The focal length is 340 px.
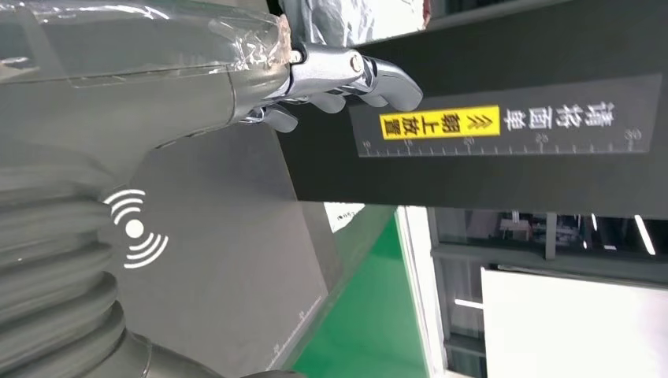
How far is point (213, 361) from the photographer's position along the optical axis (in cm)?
27.7

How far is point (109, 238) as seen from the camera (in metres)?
0.210
